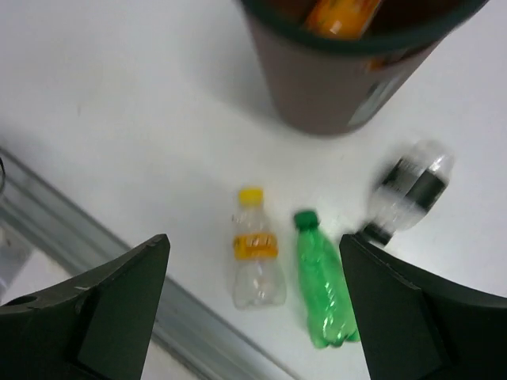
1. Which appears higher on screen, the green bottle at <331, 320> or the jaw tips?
the jaw tips
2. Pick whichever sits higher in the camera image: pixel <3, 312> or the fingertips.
the fingertips
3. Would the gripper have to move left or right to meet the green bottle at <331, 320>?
right
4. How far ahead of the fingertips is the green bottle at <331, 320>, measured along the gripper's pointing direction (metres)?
0.038 metres
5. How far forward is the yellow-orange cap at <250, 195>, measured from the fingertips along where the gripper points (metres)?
0.177 metres
